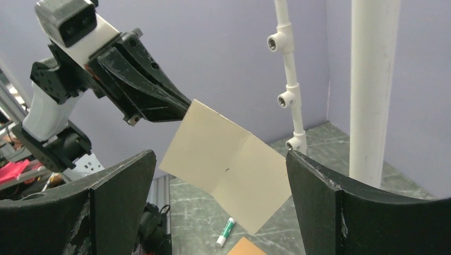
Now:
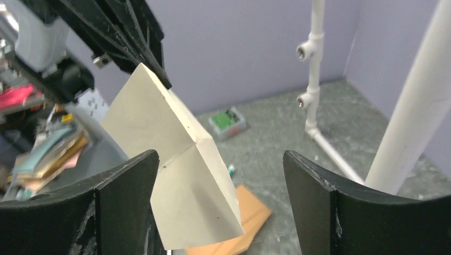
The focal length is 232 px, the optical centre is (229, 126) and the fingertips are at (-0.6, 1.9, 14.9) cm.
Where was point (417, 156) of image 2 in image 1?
[380, 164]
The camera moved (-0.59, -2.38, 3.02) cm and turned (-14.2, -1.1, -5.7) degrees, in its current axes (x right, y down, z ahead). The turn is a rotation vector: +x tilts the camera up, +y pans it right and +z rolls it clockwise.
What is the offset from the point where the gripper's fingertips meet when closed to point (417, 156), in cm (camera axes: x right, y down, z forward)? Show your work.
Match in image 1: (380, 164)
Lens distortion: small
Corrected for the turn = (380, 164) rotated by (14.2, 1.1, 5.7) degrees = (382, 121)
Shift in x = 382 − 417 = -35 px
Pixels from centre = 382 − 229 = 153 px
Depth = (focal length × move right − pixels from centre × move ahead) / shift = (232 × (-0.59) − 153 × 3.02) / (-35) = (-136.88 − 462.06) / (-35) = -598.94 / (-35) = 17.1 cm
Right of the camera ≈ 14.1 cm
Down from the camera ≈ 2.2 cm
Offset = (right, down, depth) − fingertips = (14.1, 2.2, 17.1) − (-0.6, 1.9, 14.9) = (14.7, 0.3, 2.2) cm
Between the fingers? no
